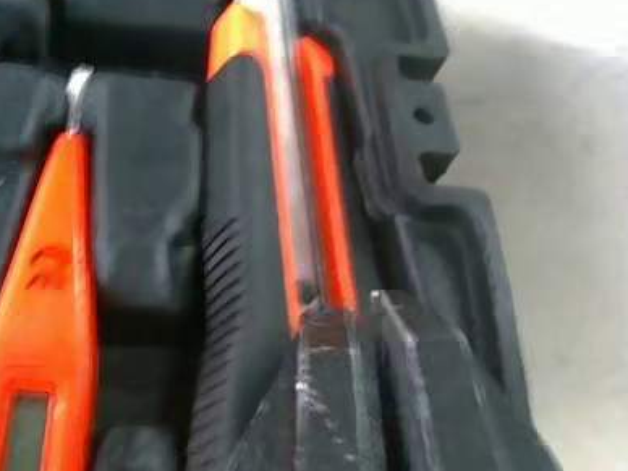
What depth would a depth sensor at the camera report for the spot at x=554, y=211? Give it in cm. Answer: 15.8 cm
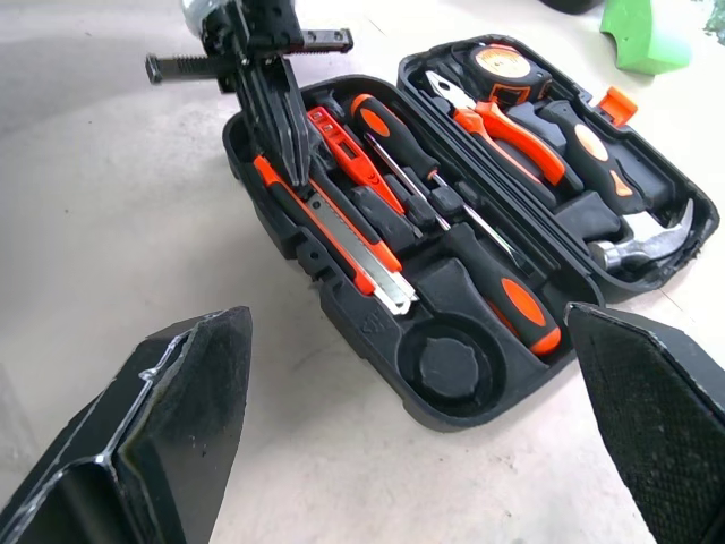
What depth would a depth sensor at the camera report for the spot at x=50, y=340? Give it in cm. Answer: 23.2 cm
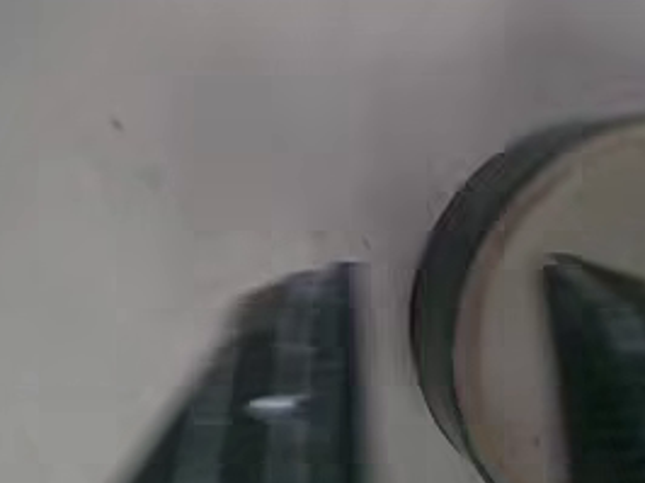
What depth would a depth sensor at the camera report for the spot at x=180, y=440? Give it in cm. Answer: 7.0 cm
